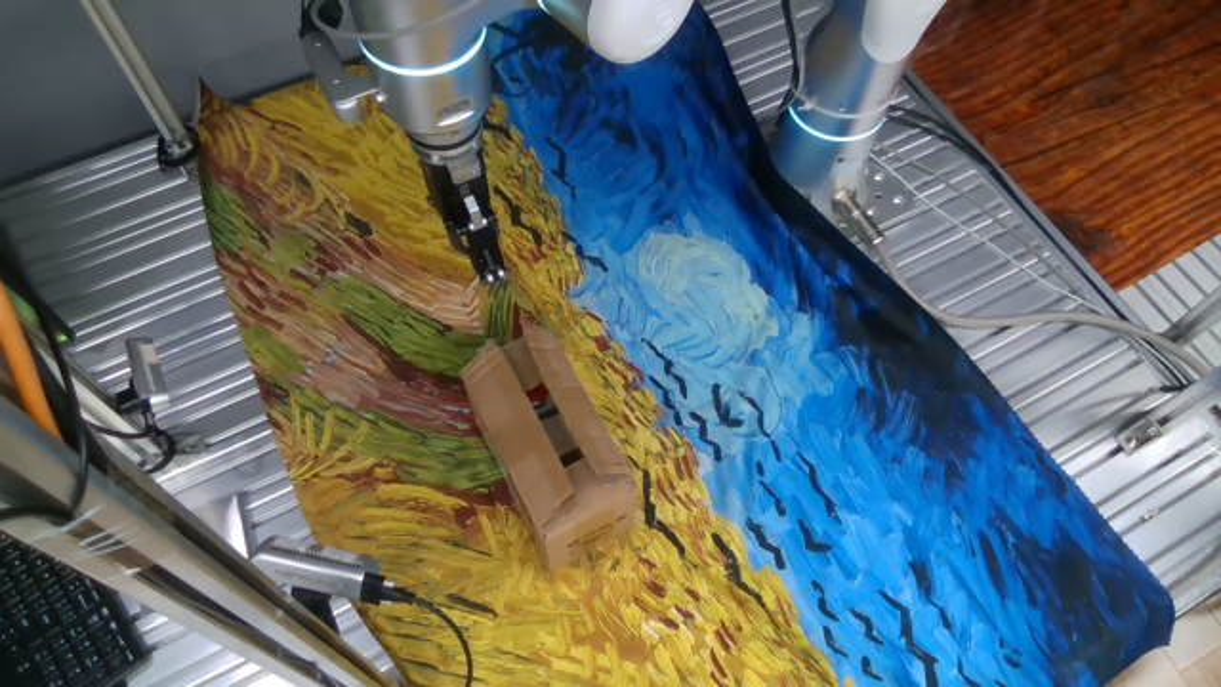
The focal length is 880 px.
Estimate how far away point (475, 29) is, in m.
0.68
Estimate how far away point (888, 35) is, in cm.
92.3
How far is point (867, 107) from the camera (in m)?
1.03
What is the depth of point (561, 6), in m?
0.64
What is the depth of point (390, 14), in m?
0.63
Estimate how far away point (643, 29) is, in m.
0.63
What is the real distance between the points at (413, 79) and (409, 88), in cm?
1.0
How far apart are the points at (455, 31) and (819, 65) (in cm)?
50.3
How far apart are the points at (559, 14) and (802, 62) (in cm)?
47.9
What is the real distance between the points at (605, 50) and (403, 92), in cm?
17.5
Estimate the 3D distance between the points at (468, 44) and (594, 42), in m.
0.11
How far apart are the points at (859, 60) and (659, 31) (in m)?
0.40
